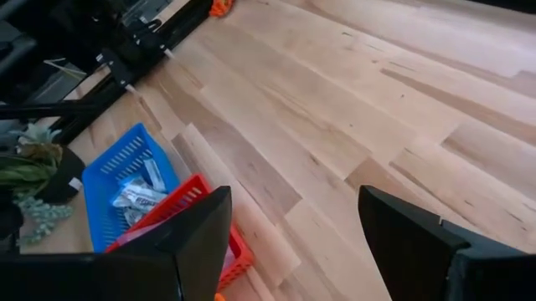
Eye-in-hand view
Tell me whether the blue basket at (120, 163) is left or right of the end effector. Left.
Determine the axial distance between the fingertips and the blue basket. 278 millimeters.
